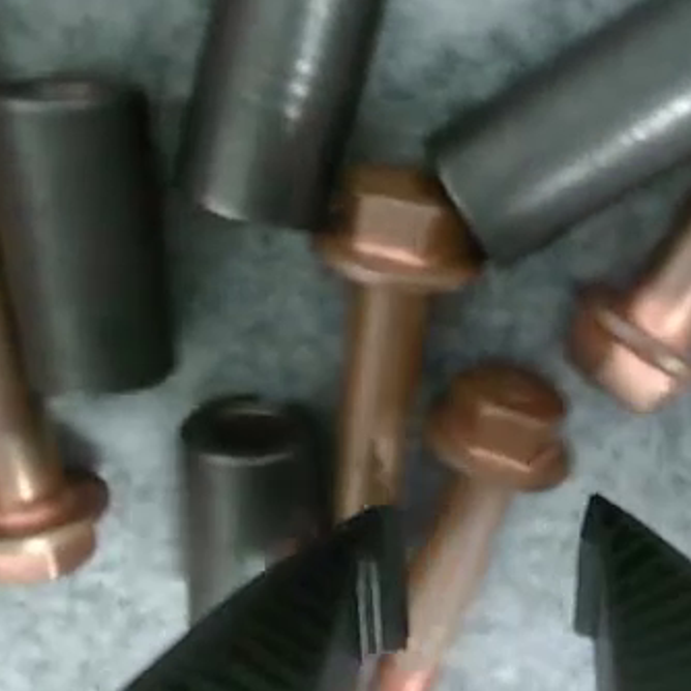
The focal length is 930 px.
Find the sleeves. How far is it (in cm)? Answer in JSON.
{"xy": [294, 50], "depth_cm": 9.7}
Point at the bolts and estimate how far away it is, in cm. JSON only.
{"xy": [392, 319], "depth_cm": 11.3}
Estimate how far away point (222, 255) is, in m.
0.12
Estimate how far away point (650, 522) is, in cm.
14.3
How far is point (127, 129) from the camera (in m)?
0.11
